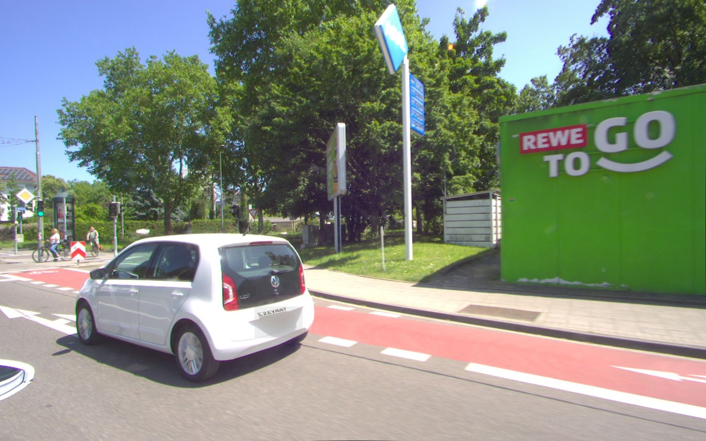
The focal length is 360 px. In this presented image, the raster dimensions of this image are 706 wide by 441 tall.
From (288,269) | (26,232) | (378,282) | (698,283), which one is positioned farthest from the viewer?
(26,232)

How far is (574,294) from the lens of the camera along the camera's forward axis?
23.9 feet

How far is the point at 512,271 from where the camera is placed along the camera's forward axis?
839 centimetres

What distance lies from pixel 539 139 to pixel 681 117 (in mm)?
2387

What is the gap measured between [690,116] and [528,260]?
12.6 feet

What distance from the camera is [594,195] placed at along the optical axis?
7546 mm

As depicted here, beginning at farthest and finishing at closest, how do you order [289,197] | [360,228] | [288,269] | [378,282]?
1. [360,228]
2. [289,197]
3. [378,282]
4. [288,269]

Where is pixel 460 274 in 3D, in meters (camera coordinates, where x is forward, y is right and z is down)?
(9.81, 2.90, 1.24)

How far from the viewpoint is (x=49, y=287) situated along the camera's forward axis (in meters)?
9.99

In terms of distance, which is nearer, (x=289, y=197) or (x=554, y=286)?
(x=554, y=286)

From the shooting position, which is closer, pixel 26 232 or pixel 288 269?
pixel 288 269

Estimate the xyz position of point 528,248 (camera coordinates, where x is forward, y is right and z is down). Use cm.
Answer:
(822, 399, 47)

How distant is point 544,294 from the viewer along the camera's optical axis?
7.47 m

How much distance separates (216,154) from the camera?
43.7 meters

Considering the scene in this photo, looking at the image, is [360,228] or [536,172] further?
[360,228]

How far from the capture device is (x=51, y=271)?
13.6 m

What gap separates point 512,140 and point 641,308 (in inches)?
162

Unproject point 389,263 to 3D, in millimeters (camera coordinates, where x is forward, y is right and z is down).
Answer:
(11627, 1149, 1118)

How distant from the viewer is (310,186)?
2229 cm

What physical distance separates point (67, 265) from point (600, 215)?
767 inches

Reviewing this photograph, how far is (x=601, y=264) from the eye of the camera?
7485 mm

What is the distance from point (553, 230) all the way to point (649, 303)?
210 centimetres

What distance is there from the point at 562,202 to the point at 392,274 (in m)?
4.64
